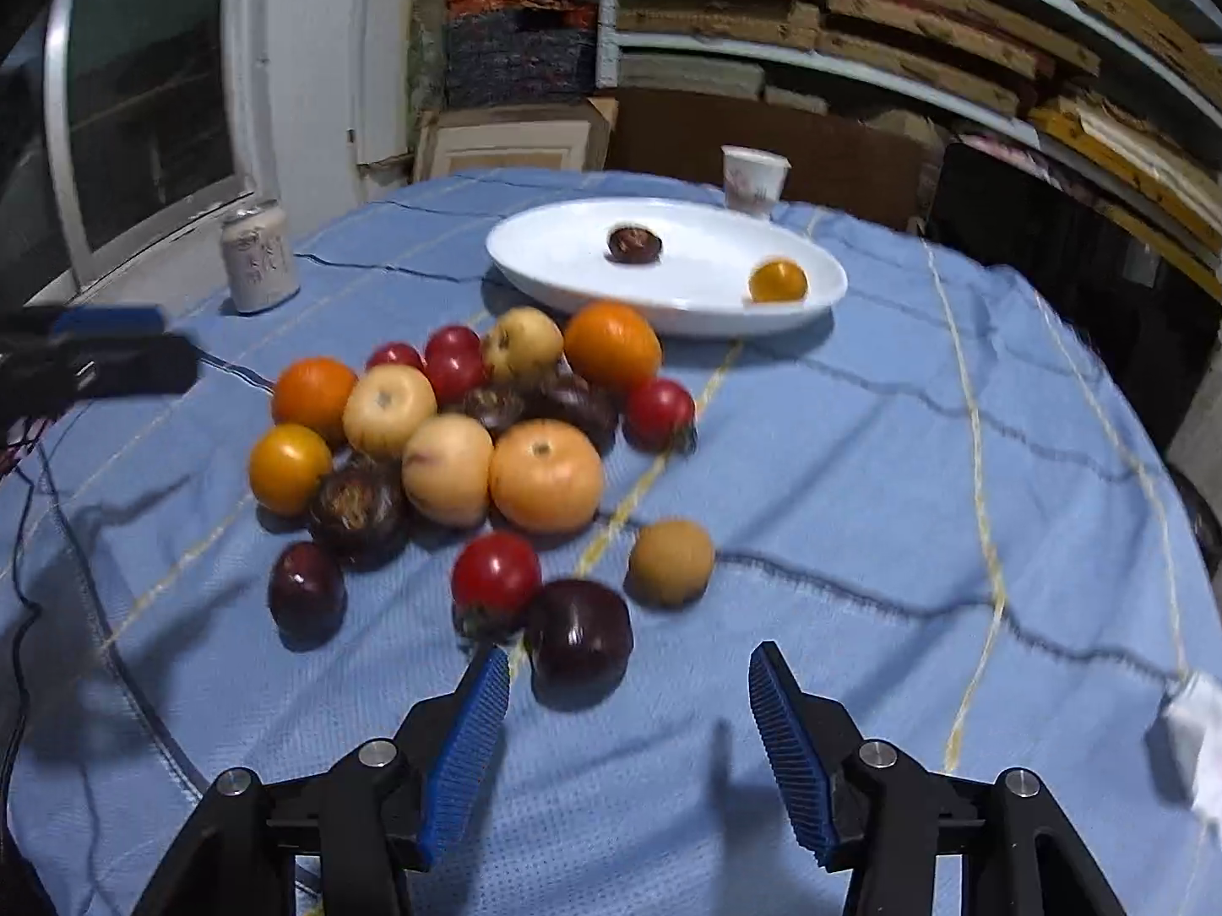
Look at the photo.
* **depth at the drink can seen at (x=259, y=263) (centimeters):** 30
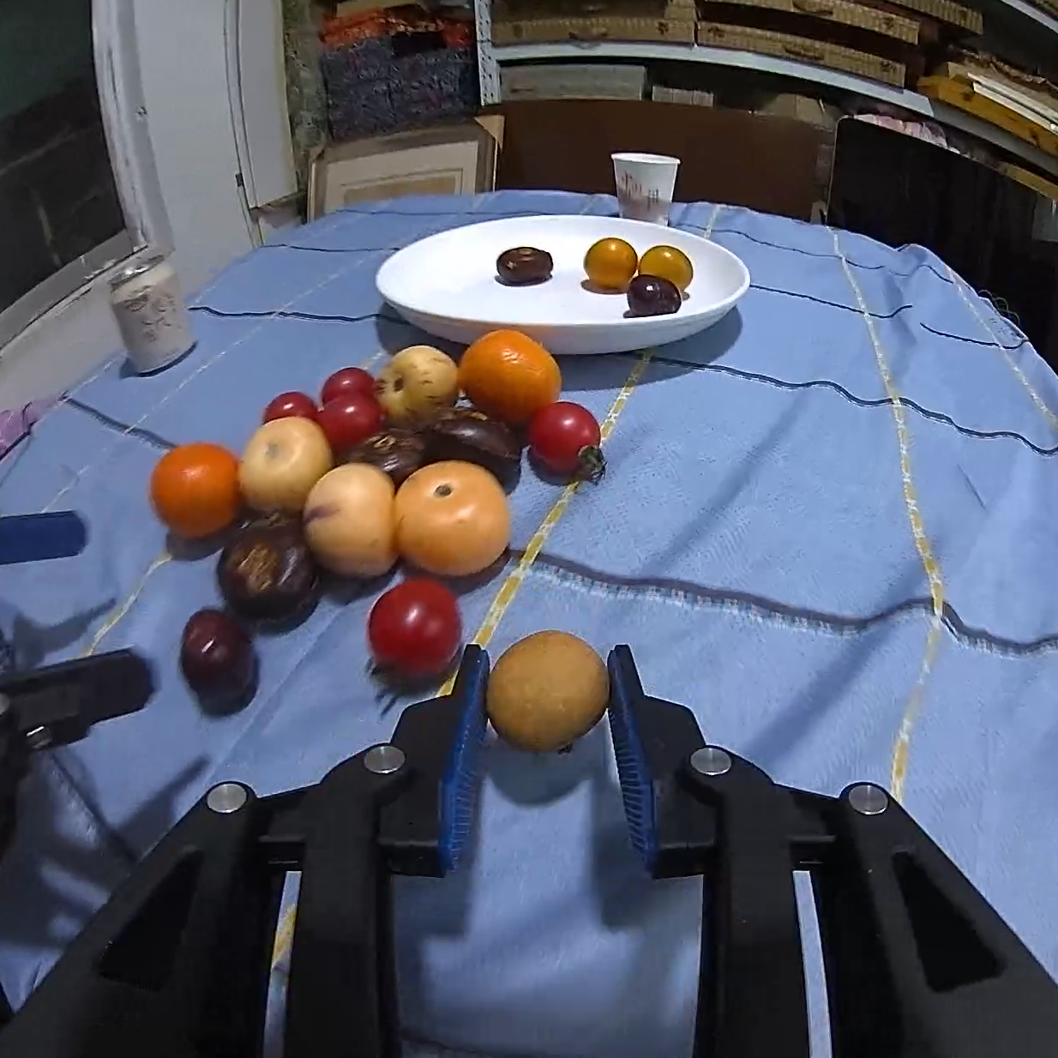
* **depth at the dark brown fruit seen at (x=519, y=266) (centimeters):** 35
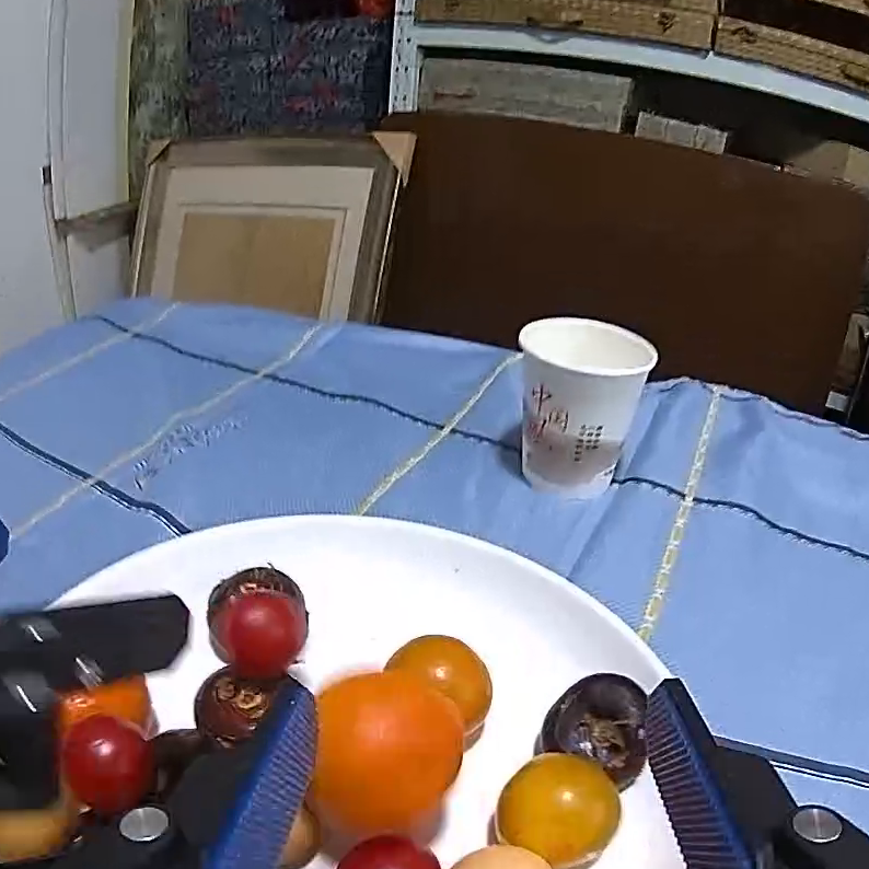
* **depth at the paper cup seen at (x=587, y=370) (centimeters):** 32
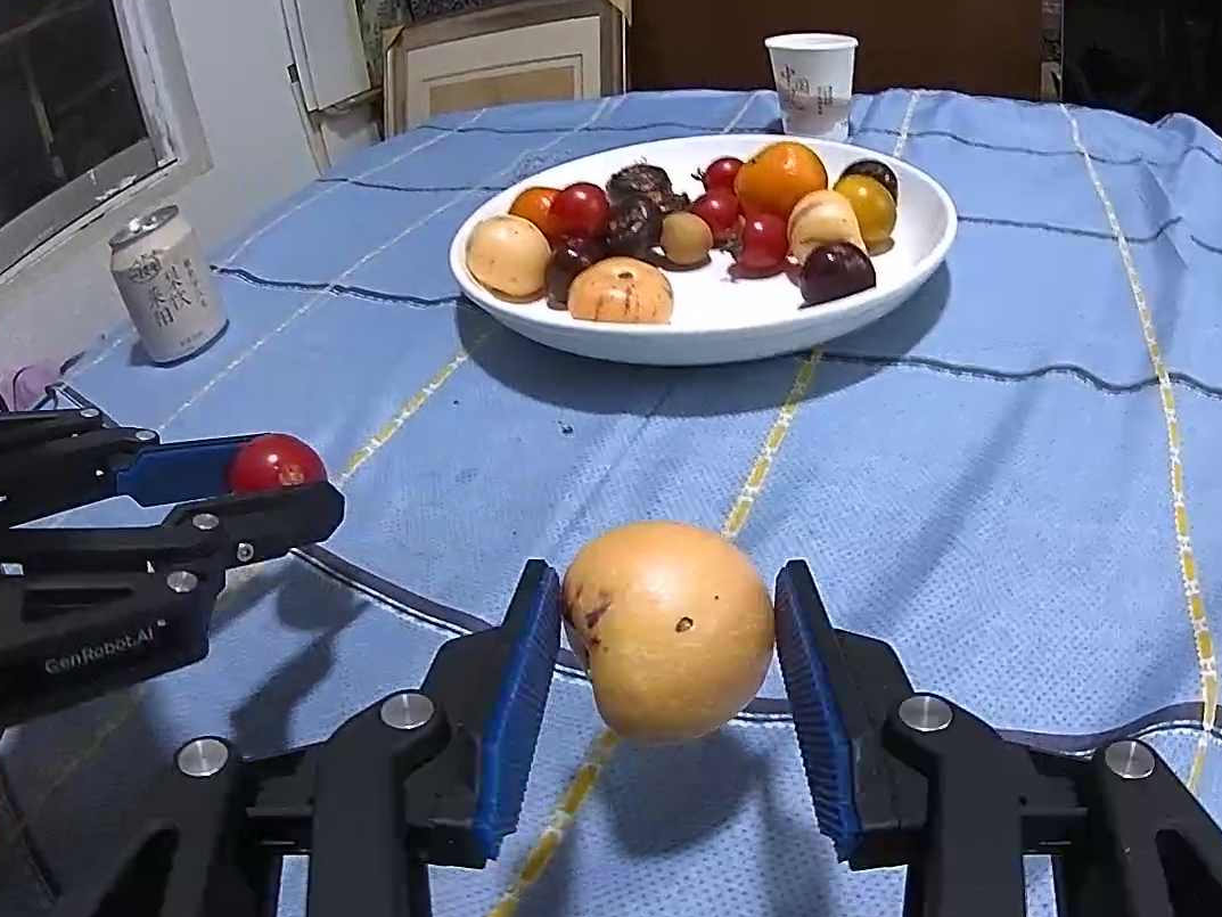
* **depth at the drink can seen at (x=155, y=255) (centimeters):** 34
